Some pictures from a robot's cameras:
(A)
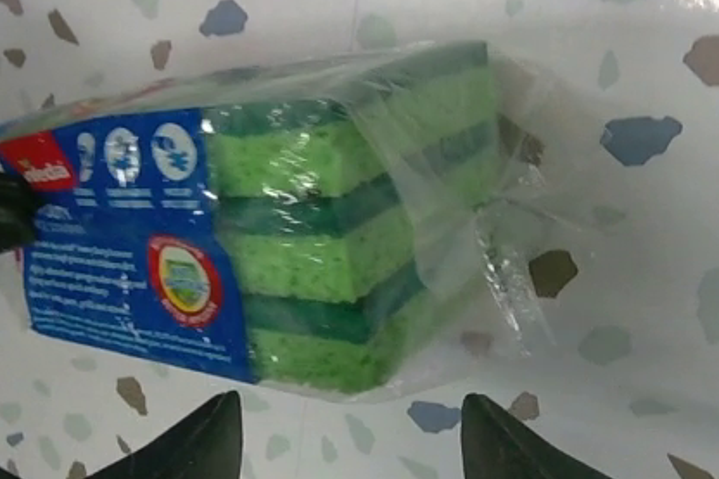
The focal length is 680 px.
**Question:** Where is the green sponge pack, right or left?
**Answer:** left

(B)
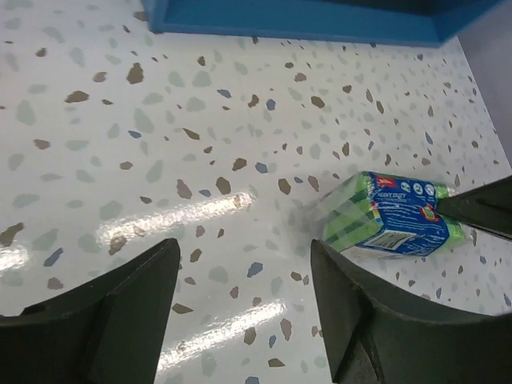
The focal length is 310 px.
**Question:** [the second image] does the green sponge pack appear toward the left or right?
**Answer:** right

